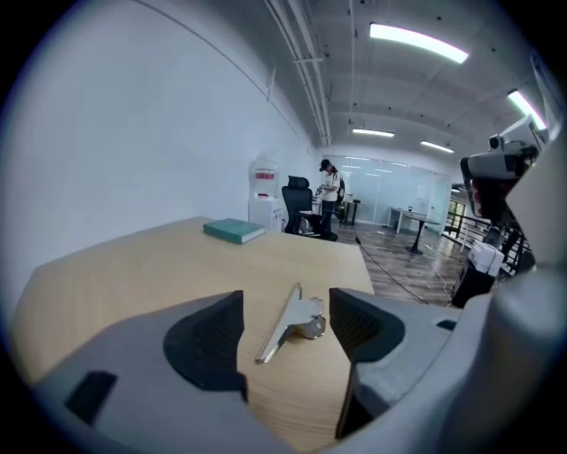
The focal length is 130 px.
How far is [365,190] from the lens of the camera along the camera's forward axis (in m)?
4.379

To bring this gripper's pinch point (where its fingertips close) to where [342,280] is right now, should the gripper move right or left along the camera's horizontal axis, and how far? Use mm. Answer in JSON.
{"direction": "right", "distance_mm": 144}

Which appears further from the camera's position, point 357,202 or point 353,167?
point 353,167

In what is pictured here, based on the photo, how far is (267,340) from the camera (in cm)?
16.6

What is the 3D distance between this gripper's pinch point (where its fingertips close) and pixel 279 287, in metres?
0.205

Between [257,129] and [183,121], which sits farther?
[257,129]

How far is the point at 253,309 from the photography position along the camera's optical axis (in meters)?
0.224

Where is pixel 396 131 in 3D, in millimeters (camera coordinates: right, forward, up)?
(3984, 3393, 3345)

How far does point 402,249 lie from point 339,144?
13.511ft

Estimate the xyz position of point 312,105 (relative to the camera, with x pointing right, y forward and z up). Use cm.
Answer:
(54.2, 214.8, 241.8)

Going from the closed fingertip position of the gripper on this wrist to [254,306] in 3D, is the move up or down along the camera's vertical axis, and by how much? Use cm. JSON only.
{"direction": "down", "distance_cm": 10.5}

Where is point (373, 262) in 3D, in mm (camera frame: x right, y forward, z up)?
(1442, 1927, -627)

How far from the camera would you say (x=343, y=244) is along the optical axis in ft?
1.875

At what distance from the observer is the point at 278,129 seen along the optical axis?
70.73 inches

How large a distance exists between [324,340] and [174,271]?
0.386 meters

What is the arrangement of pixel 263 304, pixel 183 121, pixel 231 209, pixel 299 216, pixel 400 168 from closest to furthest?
1. pixel 263 304
2. pixel 183 121
3. pixel 231 209
4. pixel 299 216
5. pixel 400 168

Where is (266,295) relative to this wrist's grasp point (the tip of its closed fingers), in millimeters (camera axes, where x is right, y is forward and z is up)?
(-49, 154, -98)

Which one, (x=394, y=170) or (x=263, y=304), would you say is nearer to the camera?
(x=263, y=304)

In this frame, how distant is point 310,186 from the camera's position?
14.188 feet

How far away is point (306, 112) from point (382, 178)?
3.402 meters

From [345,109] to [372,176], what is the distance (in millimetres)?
2479

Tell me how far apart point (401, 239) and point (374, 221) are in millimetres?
1630

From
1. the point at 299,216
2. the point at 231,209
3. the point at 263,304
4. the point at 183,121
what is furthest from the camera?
the point at 299,216

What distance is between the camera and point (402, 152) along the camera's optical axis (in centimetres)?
360.0

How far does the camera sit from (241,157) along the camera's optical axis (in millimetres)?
1200

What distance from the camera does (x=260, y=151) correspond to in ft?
4.893

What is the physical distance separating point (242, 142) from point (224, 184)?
48.4 cm
